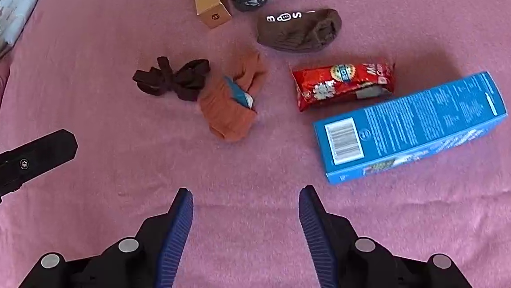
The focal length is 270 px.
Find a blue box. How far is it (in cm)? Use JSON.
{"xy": [390, 134], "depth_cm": 18.4}
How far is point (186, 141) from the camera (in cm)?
30.5
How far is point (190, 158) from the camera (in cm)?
29.6
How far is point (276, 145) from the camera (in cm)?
26.4
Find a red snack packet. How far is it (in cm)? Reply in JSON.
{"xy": [321, 86], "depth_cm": 24.8}
